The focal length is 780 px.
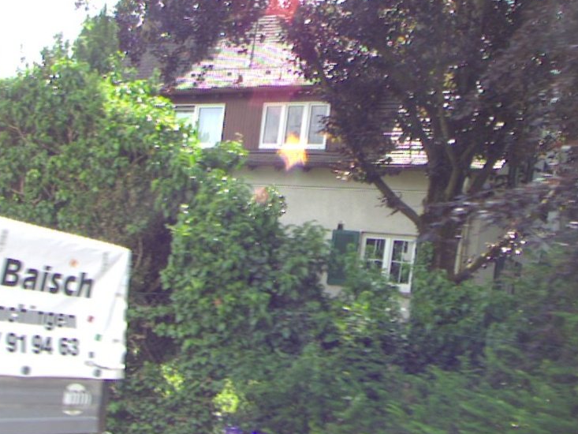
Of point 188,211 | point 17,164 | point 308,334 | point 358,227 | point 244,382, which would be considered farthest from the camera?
point 358,227

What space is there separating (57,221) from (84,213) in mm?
457

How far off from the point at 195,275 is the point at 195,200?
73cm

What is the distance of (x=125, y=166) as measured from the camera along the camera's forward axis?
279 inches

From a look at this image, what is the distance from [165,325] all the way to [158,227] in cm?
108

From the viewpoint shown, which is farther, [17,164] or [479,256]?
[479,256]

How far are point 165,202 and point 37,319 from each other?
348 centimetres

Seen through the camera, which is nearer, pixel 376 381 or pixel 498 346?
pixel 498 346

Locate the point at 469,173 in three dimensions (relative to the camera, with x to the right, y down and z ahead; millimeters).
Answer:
(2801, -632, 12503)

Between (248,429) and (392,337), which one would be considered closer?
(248,429)

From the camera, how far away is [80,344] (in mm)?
4033

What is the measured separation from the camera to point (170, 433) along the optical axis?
6483mm

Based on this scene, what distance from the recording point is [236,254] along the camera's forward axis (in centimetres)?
634

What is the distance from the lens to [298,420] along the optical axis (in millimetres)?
5939

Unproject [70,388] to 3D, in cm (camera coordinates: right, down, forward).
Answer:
(-116, 87, 399)

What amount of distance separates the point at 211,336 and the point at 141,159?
2309 millimetres

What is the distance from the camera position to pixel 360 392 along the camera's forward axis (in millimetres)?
5868

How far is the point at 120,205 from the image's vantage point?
720 cm

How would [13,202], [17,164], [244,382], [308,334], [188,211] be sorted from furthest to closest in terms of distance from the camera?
1. [13,202]
2. [17,164]
3. [188,211]
4. [308,334]
5. [244,382]

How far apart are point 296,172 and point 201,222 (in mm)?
10397

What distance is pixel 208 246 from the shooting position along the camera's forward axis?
21.4 feet

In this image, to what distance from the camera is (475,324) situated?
6.78m

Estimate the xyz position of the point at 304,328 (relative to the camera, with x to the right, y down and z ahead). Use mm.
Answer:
(128, 911, 6565)
